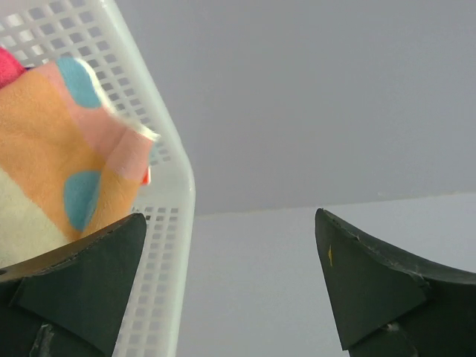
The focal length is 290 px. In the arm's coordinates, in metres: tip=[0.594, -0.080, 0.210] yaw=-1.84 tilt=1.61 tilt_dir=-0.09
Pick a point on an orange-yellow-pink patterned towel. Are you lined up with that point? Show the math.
Orange-yellow-pink patterned towel: pixel (75, 159)
Going straight down, the gripper lands at: (17, 246)
Error right in the picture ≈ -0.008 m (measured in the arm's xy plane; from this camera angle, the point appears right of the landing spot)
Error up in the picture ≈ 0.071 m
Picture right, in the arm's axes = (cos(yaw), sin(yaw)) = (cos(-1.84), sin(-1.84)) = (-0.266, -0.964)
Picture up, in the arm's axes = (-sin(yaw), cos(yaw)) = (0.964, -0.266)
Move = error right × picture right + error up × picture up = -0.008 × (-0.266, -0.964) + 0.071 × (0.964, -0.266) = (0.071, -0.011) m
New position = tip + move = (0.594, -0.080) + (0.071, -0.011) = (0.665, -0.091) m
Length of the move = √(0.071² + (-0.011)²) = 0.072 m
Lined up (within 0.02 m)? 0.072 ≥ 0.02, so no
